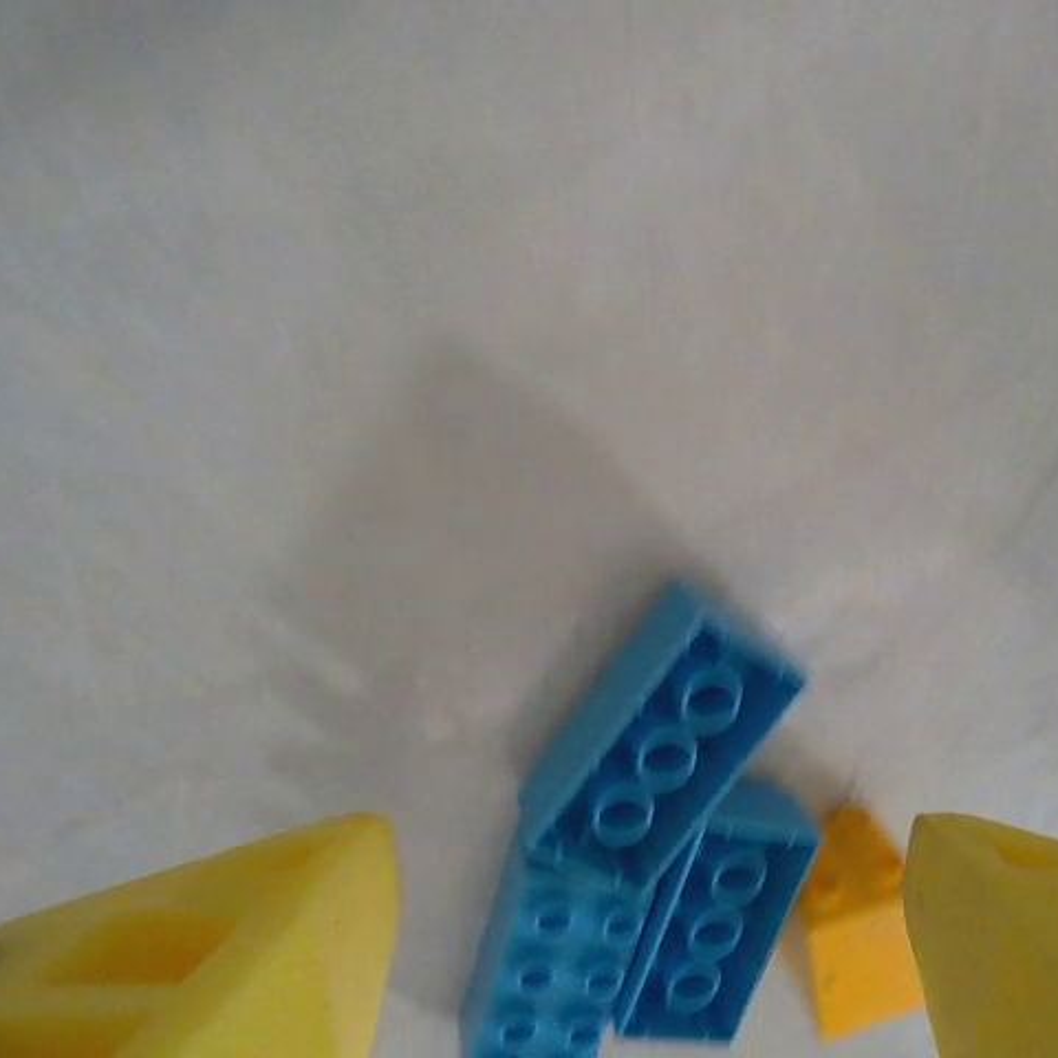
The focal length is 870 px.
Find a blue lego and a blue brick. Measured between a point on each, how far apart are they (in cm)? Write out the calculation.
Blue lego: at (691, 695), depth ≈ 18.4 cm
Blue brick: at (558, 942), depth ≈ 19.6 cm
Gap in the image plane ≈ 6.5 cm
Depth gap = 19.6 - 18.4 = 1.2 cm
Total distance = √(gap in the image plane² + depth gap²) = √(6.5² + 1.2²) = 6.6 cm
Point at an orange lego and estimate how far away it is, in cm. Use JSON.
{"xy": [851, 902], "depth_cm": 20.3}
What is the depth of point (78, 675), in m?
0.173
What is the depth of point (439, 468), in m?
0.176
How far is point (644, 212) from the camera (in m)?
0.169
